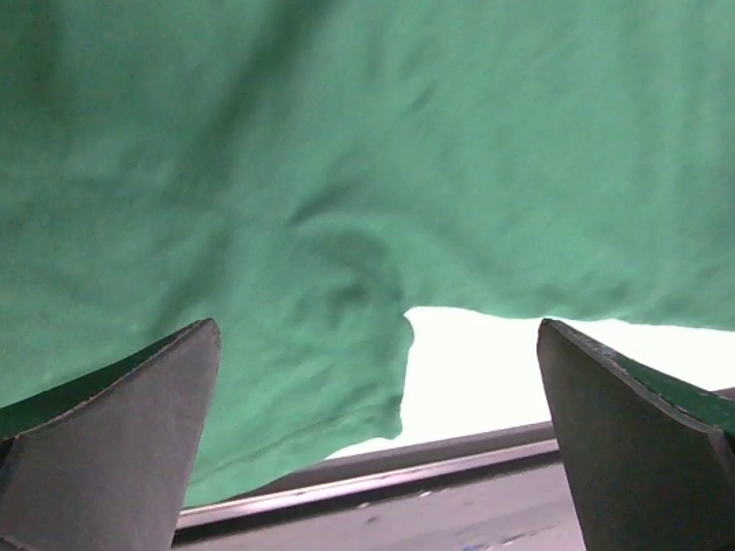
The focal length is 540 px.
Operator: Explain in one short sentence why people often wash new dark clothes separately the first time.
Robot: Loose dye from new dark clothes can bleed and stain other items in the wash.
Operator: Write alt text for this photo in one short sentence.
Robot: A green cloth is spread over a white surface, seen between two dark gripper fingers.
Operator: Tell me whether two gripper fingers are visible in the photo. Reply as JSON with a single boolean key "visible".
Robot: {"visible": true}
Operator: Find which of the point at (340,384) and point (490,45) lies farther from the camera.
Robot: Looks like the point at (340,384).
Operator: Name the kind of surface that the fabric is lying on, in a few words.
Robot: A bright white surface
